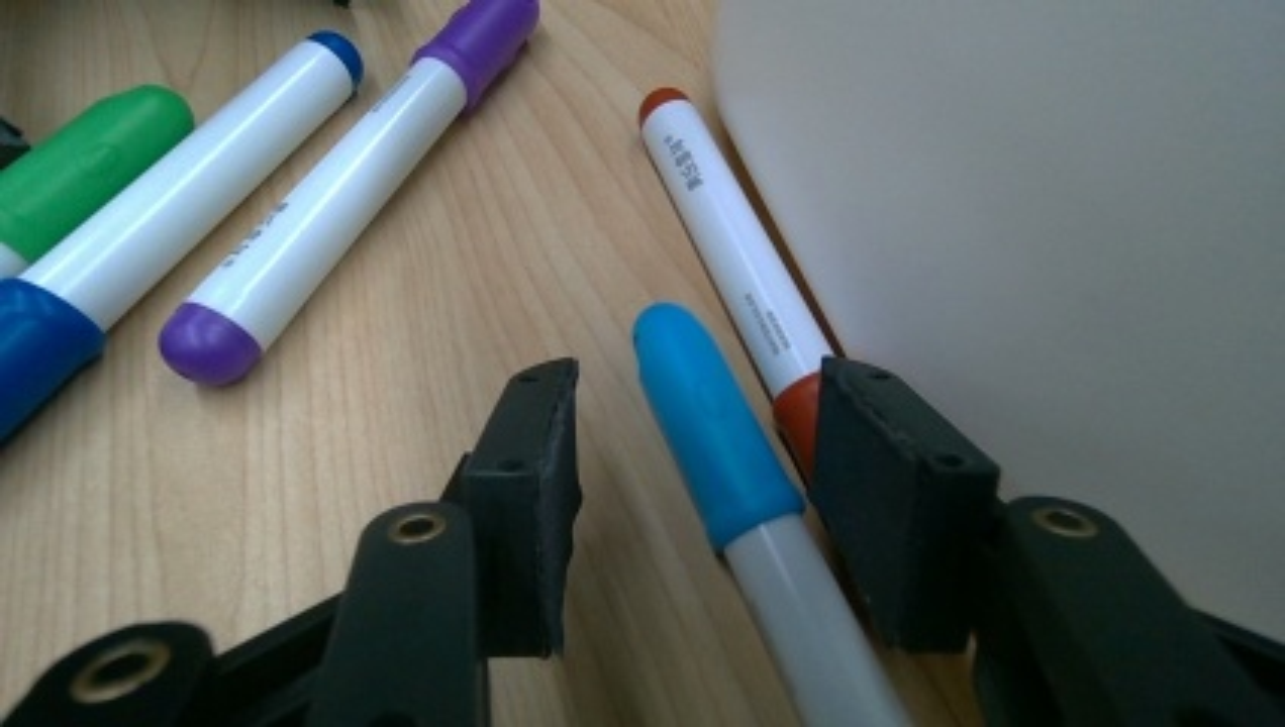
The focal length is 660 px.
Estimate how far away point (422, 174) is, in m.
0.16
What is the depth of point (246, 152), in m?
0.14
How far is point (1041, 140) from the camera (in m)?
0.08
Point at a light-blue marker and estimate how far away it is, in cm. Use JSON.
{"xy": [710, 425], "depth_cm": 11.5}
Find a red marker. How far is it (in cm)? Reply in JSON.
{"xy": [725, 252], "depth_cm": 14.1}
